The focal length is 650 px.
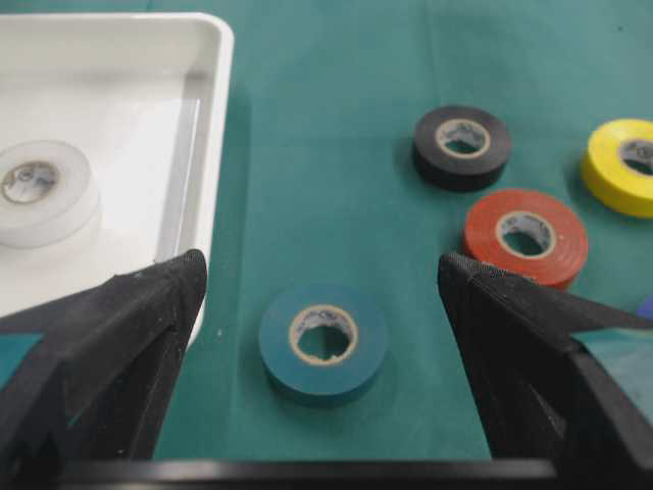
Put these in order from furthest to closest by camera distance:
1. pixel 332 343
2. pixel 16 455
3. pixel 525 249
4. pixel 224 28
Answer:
1. pixel 224 28
2. pixel 525 249
3. pixel 332 343
4. pixel 16 455

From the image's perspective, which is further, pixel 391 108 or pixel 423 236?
pixel 391 108

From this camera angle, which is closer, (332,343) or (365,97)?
(332,343)

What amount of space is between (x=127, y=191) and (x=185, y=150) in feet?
0.17

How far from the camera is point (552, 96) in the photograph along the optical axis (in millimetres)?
498

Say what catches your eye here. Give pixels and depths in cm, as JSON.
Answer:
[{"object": "teal roll", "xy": [321, 344], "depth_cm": 37.0}]

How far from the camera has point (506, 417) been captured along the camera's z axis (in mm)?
128

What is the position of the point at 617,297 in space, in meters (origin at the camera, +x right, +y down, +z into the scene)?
(0.182, 0.035, 0.391)

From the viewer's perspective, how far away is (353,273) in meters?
0.40

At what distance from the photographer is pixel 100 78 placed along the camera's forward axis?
50.6 cm

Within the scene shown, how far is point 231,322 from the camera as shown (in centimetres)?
37.9

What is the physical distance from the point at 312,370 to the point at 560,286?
15.6 cm

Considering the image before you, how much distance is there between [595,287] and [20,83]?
0.44 meters

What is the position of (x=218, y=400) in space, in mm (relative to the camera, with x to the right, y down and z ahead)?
(-53, 87, 351)

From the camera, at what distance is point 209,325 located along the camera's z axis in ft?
1.24

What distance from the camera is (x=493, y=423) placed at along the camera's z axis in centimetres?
12.9

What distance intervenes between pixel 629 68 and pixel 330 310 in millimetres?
339

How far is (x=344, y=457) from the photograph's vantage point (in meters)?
0.33
